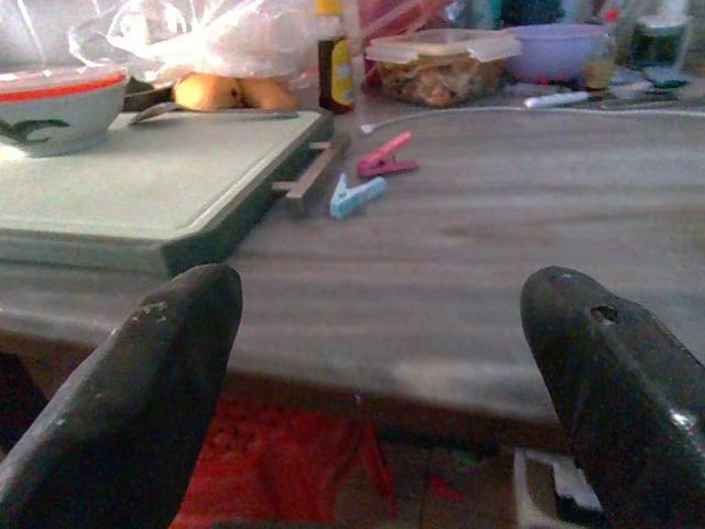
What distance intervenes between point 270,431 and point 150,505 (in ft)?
1.317

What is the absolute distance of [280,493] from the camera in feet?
1.407

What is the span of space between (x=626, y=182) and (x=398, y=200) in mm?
154

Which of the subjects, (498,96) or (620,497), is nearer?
(620,497)

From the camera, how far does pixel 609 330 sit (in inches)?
2.81

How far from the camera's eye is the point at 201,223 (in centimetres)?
24.5

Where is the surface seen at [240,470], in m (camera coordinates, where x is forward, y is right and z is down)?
(0.424, -0.109, 0.198)

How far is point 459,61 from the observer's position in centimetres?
47.5

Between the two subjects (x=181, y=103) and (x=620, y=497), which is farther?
(x=181, y=103)

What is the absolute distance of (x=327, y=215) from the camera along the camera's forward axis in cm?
28.3

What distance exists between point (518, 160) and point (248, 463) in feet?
1.191

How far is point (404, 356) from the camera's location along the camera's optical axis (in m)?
0.180

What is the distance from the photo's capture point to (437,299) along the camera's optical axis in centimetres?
20.7

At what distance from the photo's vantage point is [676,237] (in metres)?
0.237

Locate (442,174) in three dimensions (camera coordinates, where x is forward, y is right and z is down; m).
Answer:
(0.327, 0.064, -0.064)

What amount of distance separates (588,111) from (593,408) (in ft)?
1.486

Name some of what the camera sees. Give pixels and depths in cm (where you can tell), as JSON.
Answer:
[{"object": "purple bowl", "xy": [555, 45]}, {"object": "clear box", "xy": [441, 64]}, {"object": "green board", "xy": [144, 186], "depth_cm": 30.3}]

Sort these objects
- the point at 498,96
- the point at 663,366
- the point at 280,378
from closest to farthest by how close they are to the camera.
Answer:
the point at 663,366 → the point at 280,378 → the point at 498,96
